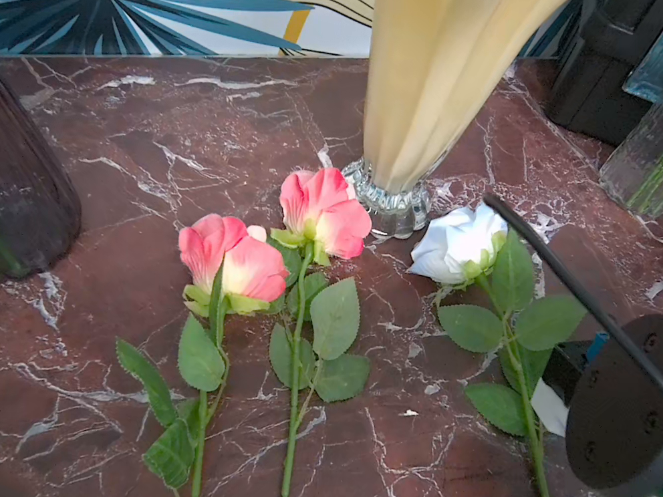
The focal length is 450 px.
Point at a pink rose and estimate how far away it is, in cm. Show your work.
Location: (218, 242)
Opposite edges: (188, 268), (282, 258)
Size in the image = sqrt((282 - 188)**2 + (268 - 258)**2) = 95 px
True size ~ 6.8 cm
Distance = focal length * true size / size in the image = 450 * 6.8 / 95 = 32.2 cm
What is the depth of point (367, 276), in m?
0.388
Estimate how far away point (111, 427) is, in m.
0.296
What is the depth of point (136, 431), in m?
0.297
